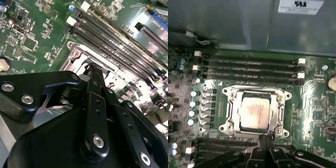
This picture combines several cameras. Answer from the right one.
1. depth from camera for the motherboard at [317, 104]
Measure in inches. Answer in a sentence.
The z-distance from the camera to the motherboard at [317, 104] is 8.0 inches.
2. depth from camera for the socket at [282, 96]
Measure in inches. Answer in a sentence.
The z-distance from the camera to the socket at [282, 96] is 7.9 inches.
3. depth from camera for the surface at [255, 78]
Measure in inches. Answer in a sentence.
The z-distance from the camera to the surface at [255, 78] is 8.2 inches.
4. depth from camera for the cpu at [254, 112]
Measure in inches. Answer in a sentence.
The z-distance from the camera to the cpu at [254, 112] is 7.8 inches.
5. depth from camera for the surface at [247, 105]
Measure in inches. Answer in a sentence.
The z-distance from the camera to the surface at [247, 105] is 7.9 inches.
